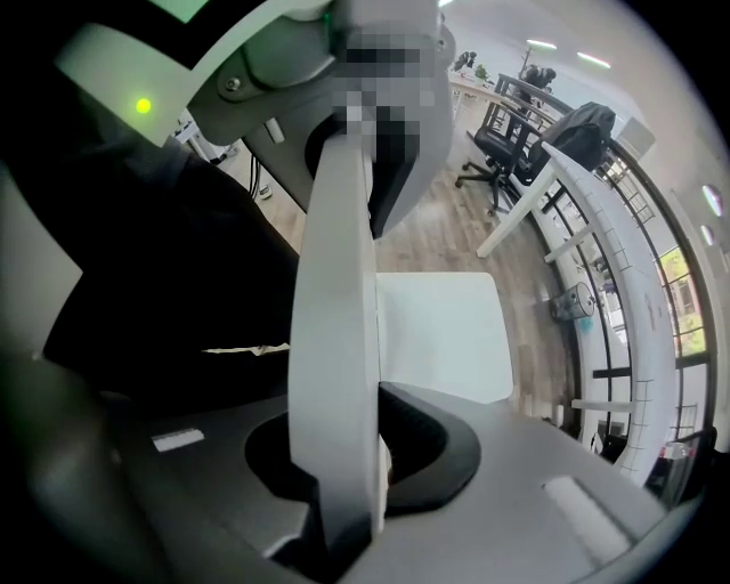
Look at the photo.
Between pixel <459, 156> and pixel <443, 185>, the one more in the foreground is pixel <443, 185>.
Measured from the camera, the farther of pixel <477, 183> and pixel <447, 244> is pixel <477, 183>.
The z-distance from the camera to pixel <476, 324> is 42.0 cm.
